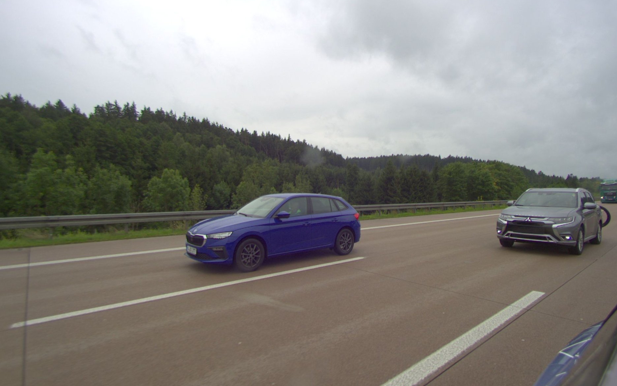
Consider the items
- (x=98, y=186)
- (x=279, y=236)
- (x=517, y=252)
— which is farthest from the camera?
(x=98, y=186)

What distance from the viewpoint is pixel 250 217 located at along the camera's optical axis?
6948 millimetres

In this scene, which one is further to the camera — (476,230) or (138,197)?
(138,197)

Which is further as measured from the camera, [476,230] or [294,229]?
[476,230]

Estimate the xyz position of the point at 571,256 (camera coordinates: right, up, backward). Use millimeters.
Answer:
(6058, -1412, -7586)

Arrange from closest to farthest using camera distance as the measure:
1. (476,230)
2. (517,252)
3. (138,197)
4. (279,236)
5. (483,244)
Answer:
1. (279,236)
2. (517,252)
3. (483,244)
4. (476,230)
5. (138,197)

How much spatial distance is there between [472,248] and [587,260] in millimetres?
2288

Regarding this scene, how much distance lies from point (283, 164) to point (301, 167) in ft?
13.8

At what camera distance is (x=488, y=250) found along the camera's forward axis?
332 inches

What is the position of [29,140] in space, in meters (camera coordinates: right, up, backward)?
(-62.58, 11.29, -72.97)

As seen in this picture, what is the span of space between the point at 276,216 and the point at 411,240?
523 centimetres

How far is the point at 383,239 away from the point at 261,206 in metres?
4.19

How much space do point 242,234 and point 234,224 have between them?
43 centimetres

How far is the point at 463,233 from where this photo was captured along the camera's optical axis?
11.7m

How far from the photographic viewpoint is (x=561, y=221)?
800 centimetres

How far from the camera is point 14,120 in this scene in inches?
2933

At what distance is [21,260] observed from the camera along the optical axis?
692cm

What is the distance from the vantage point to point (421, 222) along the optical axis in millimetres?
15871

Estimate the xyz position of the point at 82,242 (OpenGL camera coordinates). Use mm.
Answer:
(-6672, -1411, -9614)

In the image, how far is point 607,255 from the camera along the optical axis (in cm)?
777

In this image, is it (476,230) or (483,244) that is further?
(476,230)

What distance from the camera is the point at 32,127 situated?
254ft

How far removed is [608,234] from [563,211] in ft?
18.4
